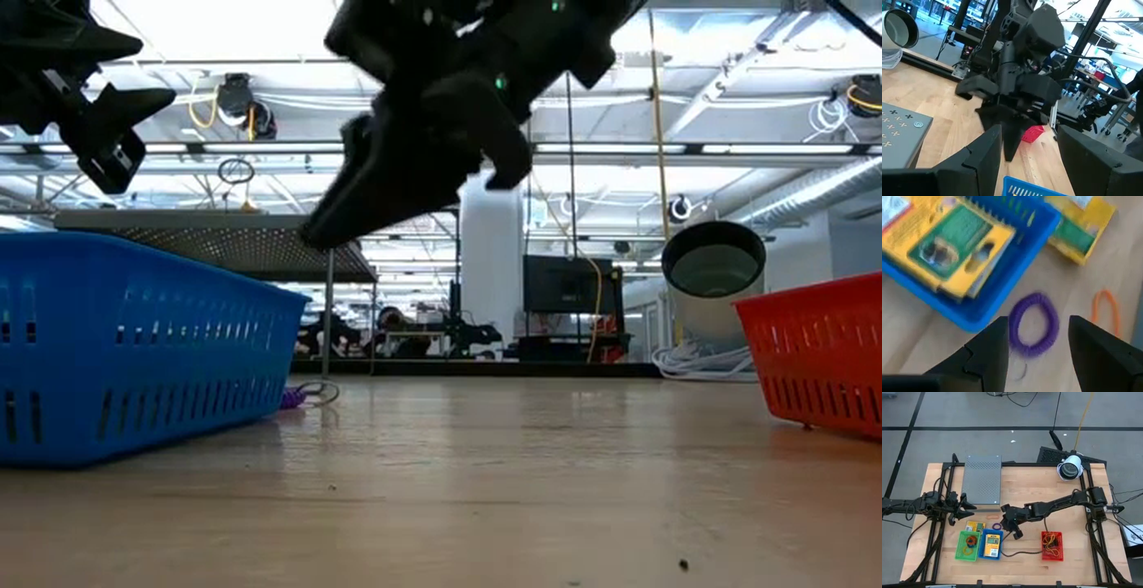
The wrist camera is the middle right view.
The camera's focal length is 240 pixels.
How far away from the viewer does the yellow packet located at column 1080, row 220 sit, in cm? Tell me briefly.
25.1 cm from the camera.
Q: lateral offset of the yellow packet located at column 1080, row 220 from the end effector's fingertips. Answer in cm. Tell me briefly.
That's 5.9 cm right.
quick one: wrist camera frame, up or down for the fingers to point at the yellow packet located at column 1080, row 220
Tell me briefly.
Up, in the image.
